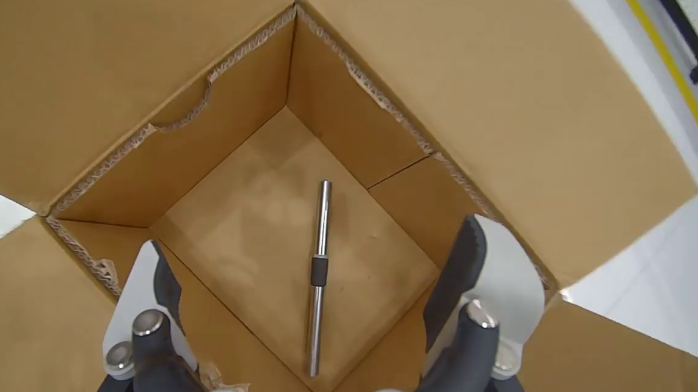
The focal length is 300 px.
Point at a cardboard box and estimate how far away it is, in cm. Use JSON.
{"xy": [364, 68], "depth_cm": 21.7}
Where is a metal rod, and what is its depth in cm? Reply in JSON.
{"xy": [317, 275], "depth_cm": 34.2}
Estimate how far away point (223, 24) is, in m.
0.194
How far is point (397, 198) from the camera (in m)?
0.318
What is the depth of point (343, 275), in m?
0.364
